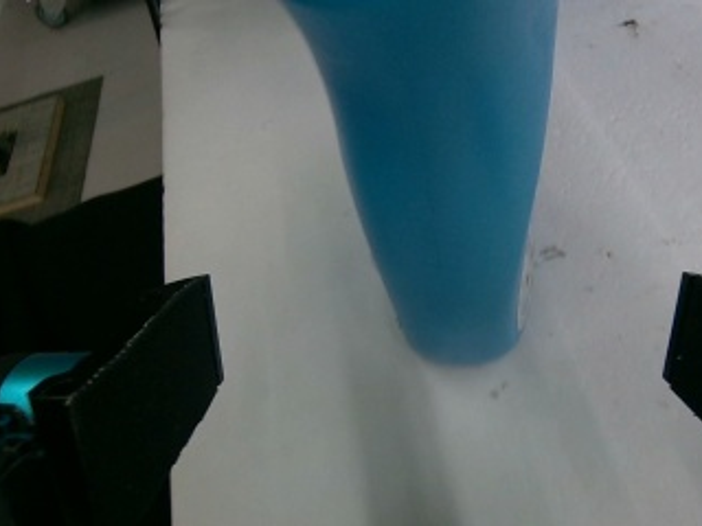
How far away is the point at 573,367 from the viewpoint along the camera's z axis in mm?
160

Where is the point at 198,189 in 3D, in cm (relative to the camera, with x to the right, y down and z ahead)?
(-7.8, -3.8, 25.3)

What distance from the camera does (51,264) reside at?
1.149 feet

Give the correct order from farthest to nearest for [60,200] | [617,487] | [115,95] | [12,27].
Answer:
[12,27], [115,95], [60,200], [617,487]

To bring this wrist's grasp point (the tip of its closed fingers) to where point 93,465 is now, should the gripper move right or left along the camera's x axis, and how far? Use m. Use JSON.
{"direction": "left", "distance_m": 0.050}

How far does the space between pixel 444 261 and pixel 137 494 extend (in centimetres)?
8.2

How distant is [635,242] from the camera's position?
0.18 m

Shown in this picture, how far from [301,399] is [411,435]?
0.04 m

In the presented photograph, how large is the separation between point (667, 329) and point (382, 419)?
0.345 feet

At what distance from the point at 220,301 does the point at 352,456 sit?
91 mm

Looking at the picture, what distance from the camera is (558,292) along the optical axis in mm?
175

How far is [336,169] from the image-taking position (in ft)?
0.77

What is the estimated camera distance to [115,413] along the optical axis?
67 mm

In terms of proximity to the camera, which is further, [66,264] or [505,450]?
[66,264]

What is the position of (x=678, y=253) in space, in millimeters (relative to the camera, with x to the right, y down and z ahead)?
(124, -4, 169)

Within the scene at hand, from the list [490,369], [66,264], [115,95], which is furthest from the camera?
[115,95]

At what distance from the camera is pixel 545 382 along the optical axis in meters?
0.16

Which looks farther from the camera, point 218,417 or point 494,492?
point 218,417

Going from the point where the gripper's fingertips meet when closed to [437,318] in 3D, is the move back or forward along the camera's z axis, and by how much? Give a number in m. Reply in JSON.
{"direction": "forward", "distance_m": 0.035}

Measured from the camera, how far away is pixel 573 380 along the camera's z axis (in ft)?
0.52

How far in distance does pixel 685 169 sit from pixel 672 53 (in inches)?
2.84

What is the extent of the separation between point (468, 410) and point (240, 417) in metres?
0.09

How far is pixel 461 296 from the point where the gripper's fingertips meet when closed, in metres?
0.03

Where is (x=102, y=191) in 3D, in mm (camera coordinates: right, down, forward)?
(-644, -186, 1292)

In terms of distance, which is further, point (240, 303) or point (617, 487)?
point (240, 303)

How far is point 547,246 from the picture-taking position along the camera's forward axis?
18.5cm

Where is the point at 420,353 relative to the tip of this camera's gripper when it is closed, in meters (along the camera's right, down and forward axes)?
(0.008, 0.028, 0.065)
